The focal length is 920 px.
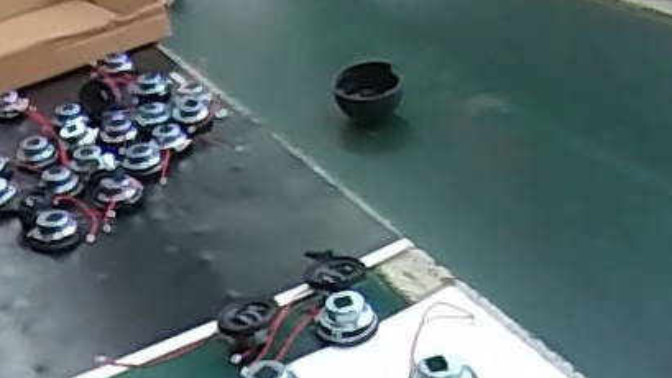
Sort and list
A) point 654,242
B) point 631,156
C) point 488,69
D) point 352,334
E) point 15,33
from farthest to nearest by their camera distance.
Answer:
1. point 15,33
2. point 488,69
3. point 631,156
4. point 654,242
5. point 352,334

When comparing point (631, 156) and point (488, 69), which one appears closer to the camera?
point (631, 156)

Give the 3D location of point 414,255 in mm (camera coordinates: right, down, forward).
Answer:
(51, 43, 593)

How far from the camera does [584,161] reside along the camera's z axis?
2.212ft

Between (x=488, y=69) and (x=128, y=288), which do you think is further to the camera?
(x=488, y=69)

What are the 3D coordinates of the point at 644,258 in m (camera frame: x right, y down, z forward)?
(0.192, 0.043, 0.576)

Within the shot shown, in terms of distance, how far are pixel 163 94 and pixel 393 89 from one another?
0.223 m

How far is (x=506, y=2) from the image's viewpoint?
1118mm

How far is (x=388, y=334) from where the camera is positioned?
0.523 metres

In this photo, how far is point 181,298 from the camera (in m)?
0.579

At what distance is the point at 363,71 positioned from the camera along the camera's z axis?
0.809m

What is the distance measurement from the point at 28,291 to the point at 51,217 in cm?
6.7

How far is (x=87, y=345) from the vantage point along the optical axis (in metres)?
0.537

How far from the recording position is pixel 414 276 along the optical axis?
57.6cm

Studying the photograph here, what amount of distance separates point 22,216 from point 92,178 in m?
0.062

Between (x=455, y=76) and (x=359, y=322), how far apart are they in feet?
1.389

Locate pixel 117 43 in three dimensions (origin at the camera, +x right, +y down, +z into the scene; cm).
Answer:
(-23.2, -15.4, 96.5)

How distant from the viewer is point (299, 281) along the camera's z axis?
0.566m

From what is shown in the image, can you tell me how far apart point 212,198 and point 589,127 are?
11.55 inches

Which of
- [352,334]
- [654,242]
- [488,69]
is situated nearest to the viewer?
[352,334]

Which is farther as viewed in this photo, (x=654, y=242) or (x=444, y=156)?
(x=444, y=156)

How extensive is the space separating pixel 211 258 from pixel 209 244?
1.8cm

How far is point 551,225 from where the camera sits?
0.628 m
